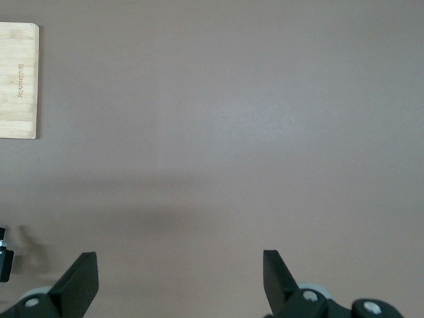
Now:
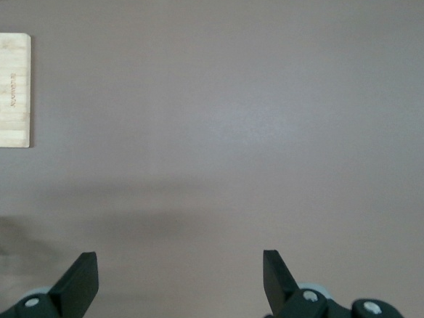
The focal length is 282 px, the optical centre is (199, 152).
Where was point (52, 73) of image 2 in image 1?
[60, 65]
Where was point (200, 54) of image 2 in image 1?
[210, 49]
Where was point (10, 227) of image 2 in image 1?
[15, 218]
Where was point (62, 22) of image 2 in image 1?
[71, 12]
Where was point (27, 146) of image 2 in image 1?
[33, 137]
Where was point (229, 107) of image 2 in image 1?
[238, 103]
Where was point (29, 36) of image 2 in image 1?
[37, 26]
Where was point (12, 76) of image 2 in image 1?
[20, 66]
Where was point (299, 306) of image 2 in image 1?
on the gripper
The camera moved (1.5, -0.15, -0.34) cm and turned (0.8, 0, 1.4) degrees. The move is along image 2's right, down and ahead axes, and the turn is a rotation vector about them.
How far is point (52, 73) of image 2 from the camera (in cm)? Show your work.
Match in image 1: (60, 65)
Lens distortion: small
With the camera's turn undone = (60, 65) rotated by (-0.8, 0, -1.4) degrees = (59, 73)
Parallax in x = 59 - 52 = 7 px, too small to triangulate
Estimated depth ≈ 59.9 cm
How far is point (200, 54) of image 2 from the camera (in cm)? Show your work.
Match in image 1: (210, 49)
Lens distortion: small
With the camera's turn undone = (210, 49) rotated by (-0.8, 0, -1.4) degrees = (207, 53)
Parallax in x = 207 - 200 = 7 px, too small to triangulate
Estimated depth ≈ 59.1 cm
